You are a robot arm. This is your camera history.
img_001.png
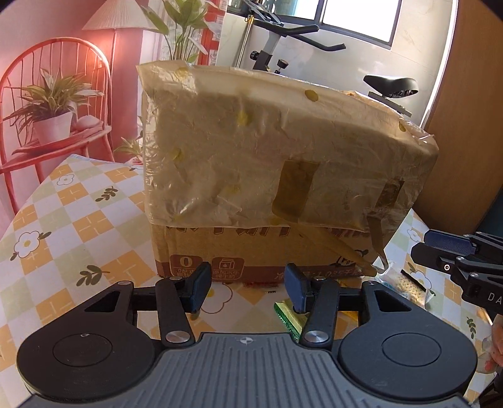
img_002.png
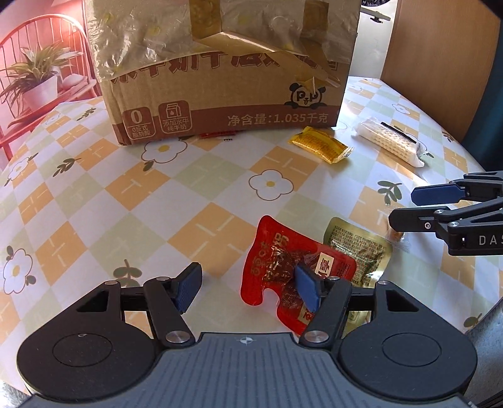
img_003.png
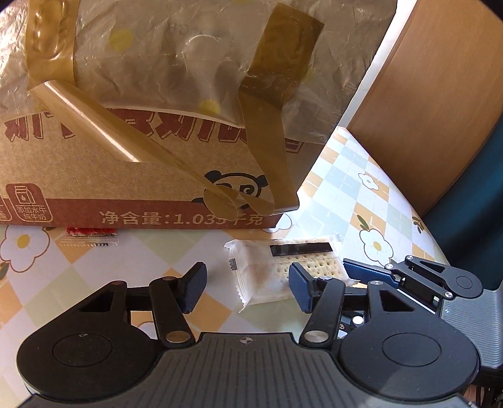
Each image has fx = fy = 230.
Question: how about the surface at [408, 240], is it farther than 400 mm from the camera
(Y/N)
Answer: N.

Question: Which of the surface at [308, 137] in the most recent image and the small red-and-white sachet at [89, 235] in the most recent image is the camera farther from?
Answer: The small red-and-white sachet at [89, 235] in the most recent image.

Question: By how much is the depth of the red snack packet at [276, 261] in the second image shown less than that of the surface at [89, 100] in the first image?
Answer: 421 mm.

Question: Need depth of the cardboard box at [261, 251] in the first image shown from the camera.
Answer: About 242 mm.

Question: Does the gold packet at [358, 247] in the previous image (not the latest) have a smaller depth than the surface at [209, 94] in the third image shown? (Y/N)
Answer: N.

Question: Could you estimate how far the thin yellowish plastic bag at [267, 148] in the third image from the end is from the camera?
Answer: About 166 mm.

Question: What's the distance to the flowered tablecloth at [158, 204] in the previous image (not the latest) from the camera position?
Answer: About 207 mm.

